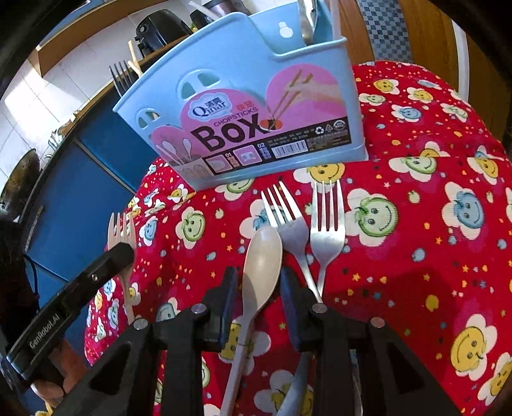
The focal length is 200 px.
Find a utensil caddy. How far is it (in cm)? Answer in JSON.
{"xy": [240, 101], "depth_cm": 10.8}
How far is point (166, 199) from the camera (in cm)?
25.6
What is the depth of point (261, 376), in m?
0.091
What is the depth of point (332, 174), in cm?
13.3
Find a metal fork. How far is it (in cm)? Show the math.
Pixel: (292, 228)
Endpoints: (284, 250), (308, 237)
Span in pixels = sqrt((308 - 284)^2 + (250 - 237)^2) = 27 px
True span ≈ 1.8 cm
Distance from the camera = focal length * true span / span in pixels = 200 * 1.8 / 27 = 13.3 cm
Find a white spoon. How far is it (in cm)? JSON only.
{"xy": [262, 268], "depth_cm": 12.5}
